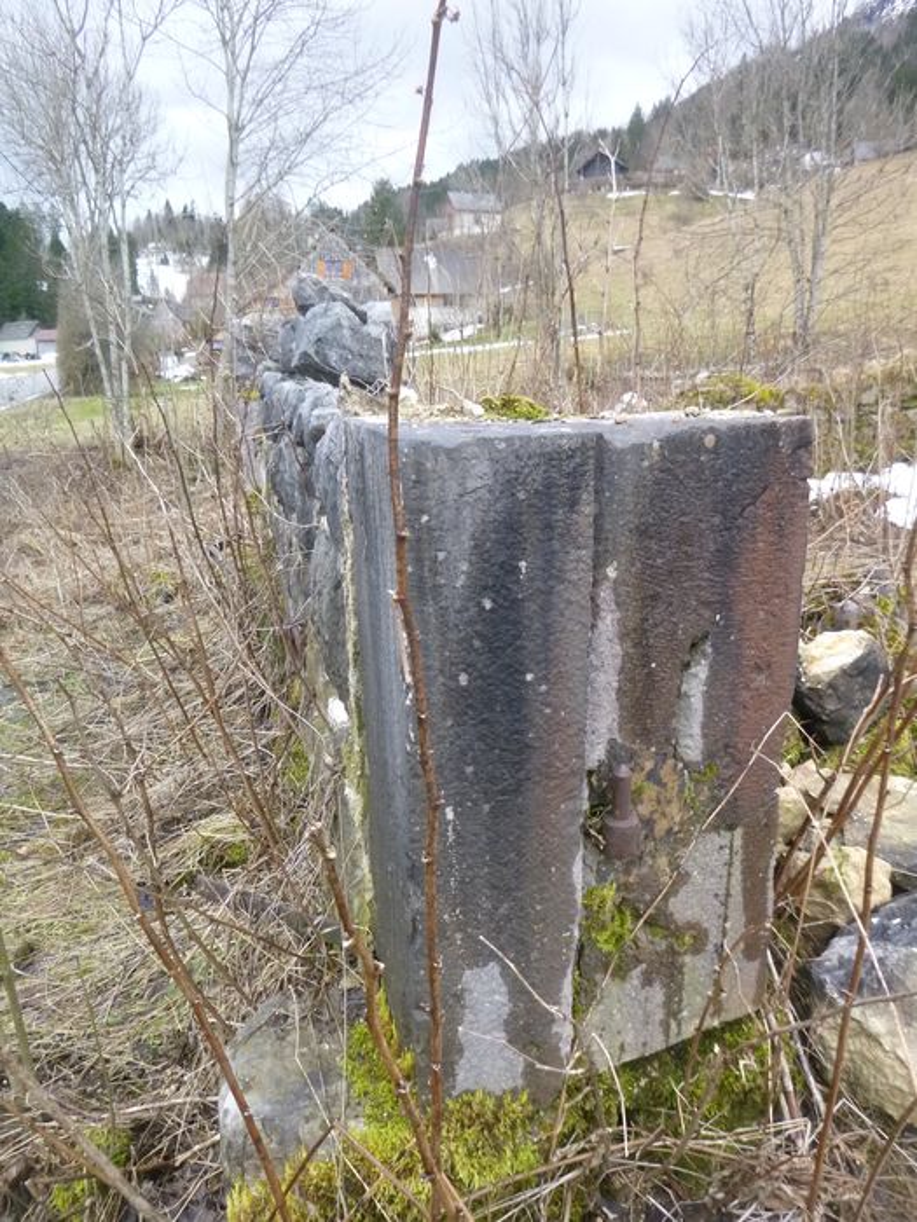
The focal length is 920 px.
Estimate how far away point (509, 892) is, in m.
1.255
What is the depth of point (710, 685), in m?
1.303
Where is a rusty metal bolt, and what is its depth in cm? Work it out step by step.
Location: (622, 819)
Opposite edges: (620, 763), (622, 859)
Size in pixels = sqrt((622 - 620)^2 + (859 - 763)^2) = 96 px
True size: about 13.5 cm
Distance = focal length * true size / size in pixels = 920 * 13.5 / 96 = 129.4 cm
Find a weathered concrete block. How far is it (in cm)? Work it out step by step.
Location: (572, 697)
Opposite edges: (551, 1090), (603, 425)
Size in pixels = sqrt((603 - 551)^2 + (1090 - 425)^2) = 667 px
True size: about 91.0 cm
Distance = focal length * true size / size in pixels = 920 * 91.0 / 667 = 125.5 cm
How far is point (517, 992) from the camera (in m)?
1.303
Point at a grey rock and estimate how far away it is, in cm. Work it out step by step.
Location: (282, 1084)
Opposite edges: (254, 1177), (304, 999)
Size in pixels = sqrt((304 - 254)^2 + (1177 - 999)^2) = 185 px
True size: about 29.5 cm
Distance = focal length * true size / size in pixels = 920 * 29.5 / 185 = 146.7 cm
